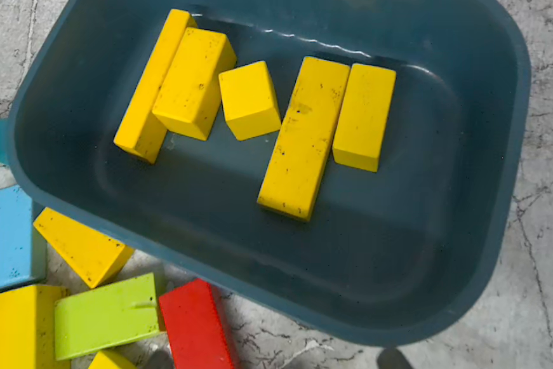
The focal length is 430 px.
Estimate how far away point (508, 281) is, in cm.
21.8
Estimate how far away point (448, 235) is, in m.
0.225
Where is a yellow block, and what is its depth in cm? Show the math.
Position in the image: (305, 136)
Edge pixels: (282, 212), (326, 61)
Size in the image = √((326 − 282)² + (212 − 61)²) = 157 px
True size ≈ 9.0 cm
Distance from the camera = focal length × true size ÷ size in the image = 430 × 9.0 ÷ 157 = 24.6 cm
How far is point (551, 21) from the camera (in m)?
0.264
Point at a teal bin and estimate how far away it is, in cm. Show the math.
Position in the image: (377, 271)
Edge pixels: (52, 28), (511, 199)
Size in the image = √((511 − 52)² + (199 − 28)²) = 490 px
True size ≈ 24.6 cm
Distance from the camera = focal length × true size ÷ size in the image = 430 × 24.6 ÷ 490 = 21.6 cm
